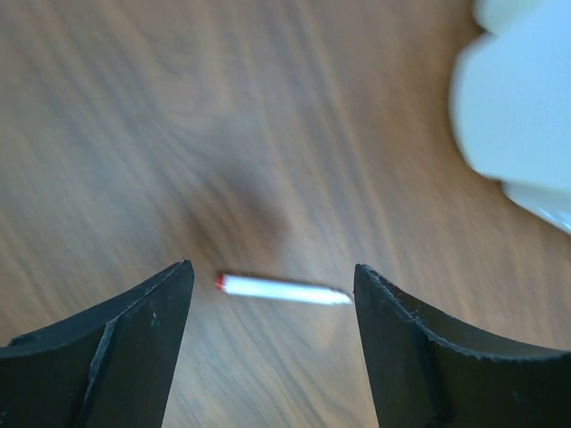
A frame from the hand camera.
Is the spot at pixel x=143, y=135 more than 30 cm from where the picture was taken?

No

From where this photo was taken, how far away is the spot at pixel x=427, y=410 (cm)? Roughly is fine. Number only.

7

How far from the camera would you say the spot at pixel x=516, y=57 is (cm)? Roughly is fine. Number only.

16

